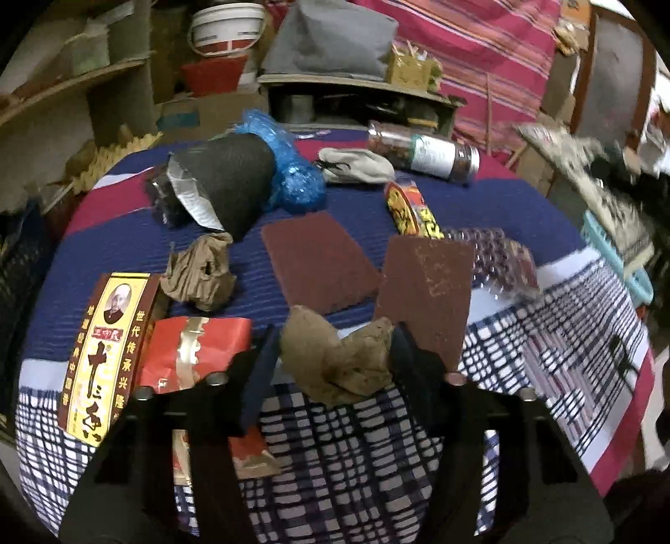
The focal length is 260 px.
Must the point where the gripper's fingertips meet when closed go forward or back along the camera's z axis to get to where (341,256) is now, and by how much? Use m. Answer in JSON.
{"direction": "forward", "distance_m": 0.051}

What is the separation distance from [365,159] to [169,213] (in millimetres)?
200

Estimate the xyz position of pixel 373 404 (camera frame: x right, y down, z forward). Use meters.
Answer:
(0.020, 0.073, 0.122)

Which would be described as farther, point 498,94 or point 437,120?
point 498,94

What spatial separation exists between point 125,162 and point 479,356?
47.9 centimetres

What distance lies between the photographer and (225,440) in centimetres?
5.0

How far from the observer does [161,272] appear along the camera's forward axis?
0.169 meters

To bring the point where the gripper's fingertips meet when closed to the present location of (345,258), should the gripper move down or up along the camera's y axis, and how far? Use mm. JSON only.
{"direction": "up", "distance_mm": 41}

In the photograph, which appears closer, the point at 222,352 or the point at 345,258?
the point at 222,352

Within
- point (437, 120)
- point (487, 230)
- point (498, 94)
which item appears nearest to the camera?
point (487, 230)

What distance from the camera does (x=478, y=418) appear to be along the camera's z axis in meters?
0.054

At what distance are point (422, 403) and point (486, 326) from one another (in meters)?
0.124

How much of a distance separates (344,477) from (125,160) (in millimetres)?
450

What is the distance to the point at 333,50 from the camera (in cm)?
69.0

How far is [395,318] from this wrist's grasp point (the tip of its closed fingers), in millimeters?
34

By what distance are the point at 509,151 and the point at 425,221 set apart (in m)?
1.789

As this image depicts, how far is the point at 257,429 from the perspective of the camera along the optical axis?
3.88 inches

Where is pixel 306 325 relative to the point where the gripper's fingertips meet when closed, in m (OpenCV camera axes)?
(-0.013, -0.008, -0.014)

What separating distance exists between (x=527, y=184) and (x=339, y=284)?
42.7 centimetres

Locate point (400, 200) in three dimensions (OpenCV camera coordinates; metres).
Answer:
(0.059, -0.060, 0.224)

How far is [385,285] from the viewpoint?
0.147 m

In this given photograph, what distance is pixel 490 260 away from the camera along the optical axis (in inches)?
8.00

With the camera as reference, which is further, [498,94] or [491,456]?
[498,94]

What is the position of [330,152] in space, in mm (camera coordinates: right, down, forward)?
(-5, -121, 257)

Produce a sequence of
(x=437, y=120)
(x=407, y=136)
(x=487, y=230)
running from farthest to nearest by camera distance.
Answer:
(x=437, y=120)
(x=407, y=136)
(x=487, y=230)

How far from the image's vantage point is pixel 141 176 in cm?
24.9

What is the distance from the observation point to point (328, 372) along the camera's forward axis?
0.362 feet
